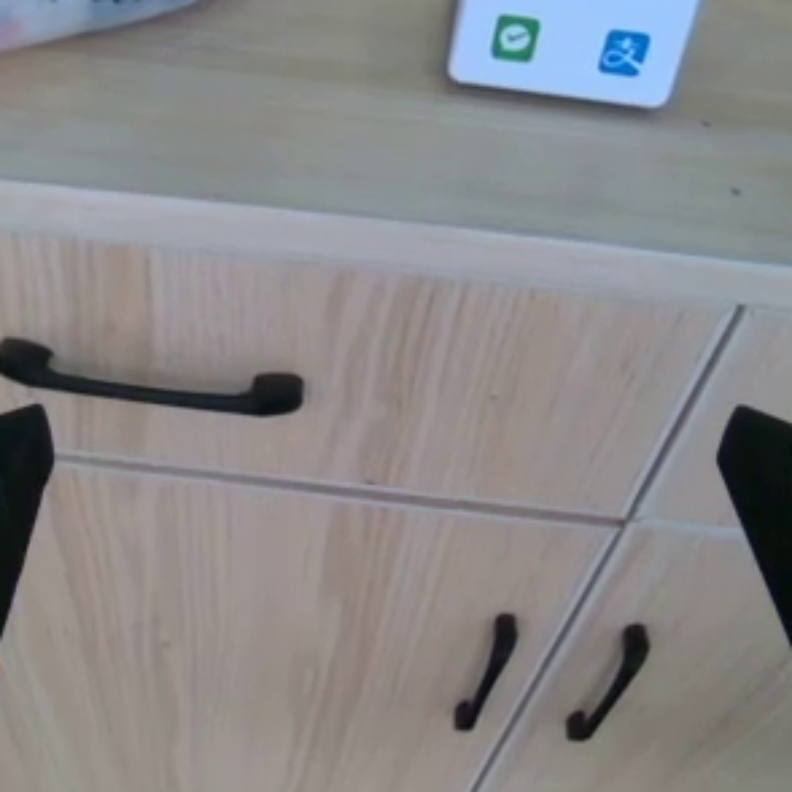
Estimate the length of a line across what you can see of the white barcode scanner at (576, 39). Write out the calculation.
Actual size: about 9.4 cm
Edge pixels: (451, 39), (688, 39)
Size in pixels = 688 - 451 = 237 px
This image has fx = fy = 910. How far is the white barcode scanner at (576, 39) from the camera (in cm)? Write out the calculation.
Distance = focal length * actual size / size in pixels = 910 * 9.4 / 237 = 36.1 cm
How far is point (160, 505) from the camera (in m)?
0.447
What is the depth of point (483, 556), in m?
0.451
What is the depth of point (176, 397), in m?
0.364
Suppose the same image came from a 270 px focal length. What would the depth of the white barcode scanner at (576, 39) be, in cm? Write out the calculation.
Distance = focal length * actual size / size in pixels = 270 * 9.4 / 237 = 10.7 cm
